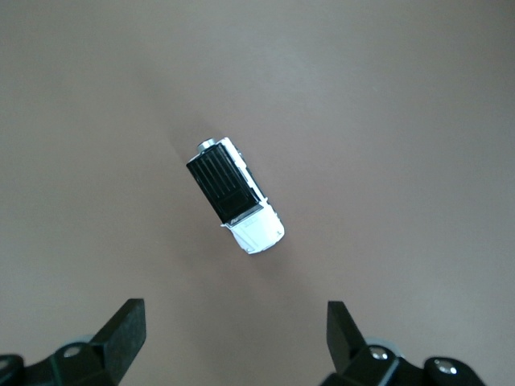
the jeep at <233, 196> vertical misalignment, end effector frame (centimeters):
4.1 up
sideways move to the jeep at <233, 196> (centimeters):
1.3 to the left
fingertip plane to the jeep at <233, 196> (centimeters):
14.8
